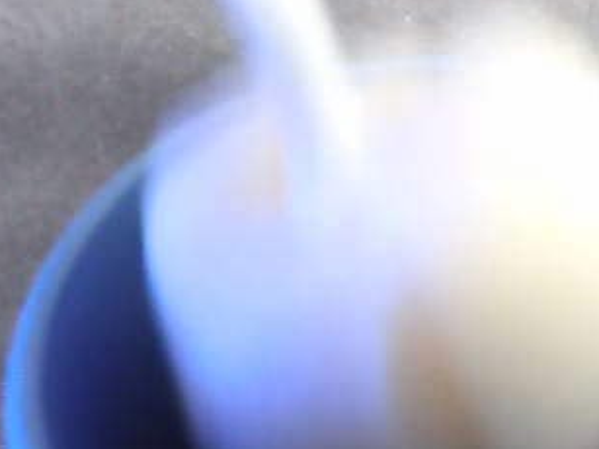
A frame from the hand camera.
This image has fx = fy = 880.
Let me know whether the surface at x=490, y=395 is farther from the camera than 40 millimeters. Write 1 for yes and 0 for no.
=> 1
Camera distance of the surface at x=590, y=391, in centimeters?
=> Estimated at 9.2 centimeters.
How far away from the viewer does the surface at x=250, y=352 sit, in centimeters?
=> Close to 9.6 centimeters.
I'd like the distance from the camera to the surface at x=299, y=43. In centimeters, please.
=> About 23.3 centimeters.
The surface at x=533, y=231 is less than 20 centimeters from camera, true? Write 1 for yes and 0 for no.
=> 1
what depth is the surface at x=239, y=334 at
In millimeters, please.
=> About 97 millimeters.
